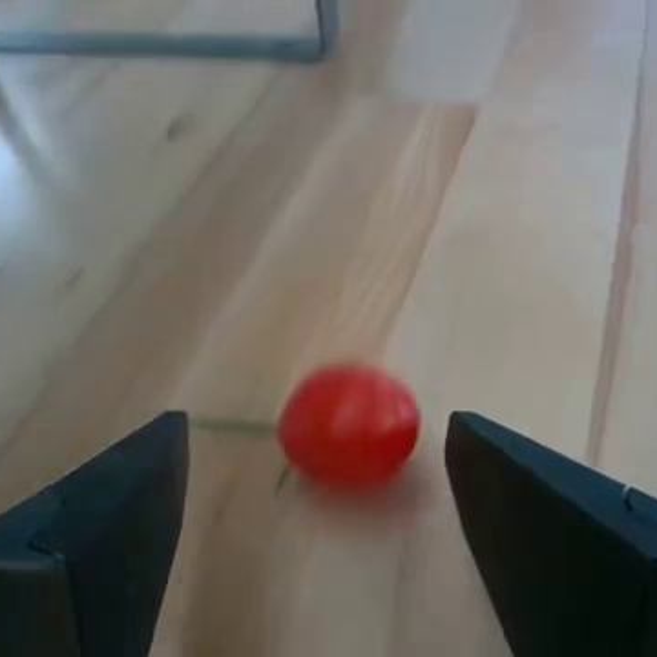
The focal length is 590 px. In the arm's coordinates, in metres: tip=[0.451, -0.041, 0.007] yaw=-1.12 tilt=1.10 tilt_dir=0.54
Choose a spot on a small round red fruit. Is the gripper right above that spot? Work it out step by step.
Small round red fruit: at (351, 426)
Spot straight below the gripper: (328, 437)
Error right in the picture ≈ 0.004 m
Error up in the picture ≈ -0.001 m
Picture right, in the arm's axes = (cos(yaw), sin(yaw)) = (cos(-1.12), sin(-1.12)) = (0.436, -0.900)
Picture up, in the arm's axes = (-sin(yaw), cos(yaw)) = (0.900, 0.436)
Move = error right · picture right + error up · picture up = 0.004 · (0.436, -0.900) + (-0.001) · (0.900, 0.436) = (0.001, -0.004) m
New position = tip + move = (0.451, -0.041) + (0.001, -0.004) = (0.452, -0.045) m
Distance to move = √(0.001² + (-0.004)²) = 0.004 m
Lined up (within 0.02 m)? 0.004 < 0.02, so yes
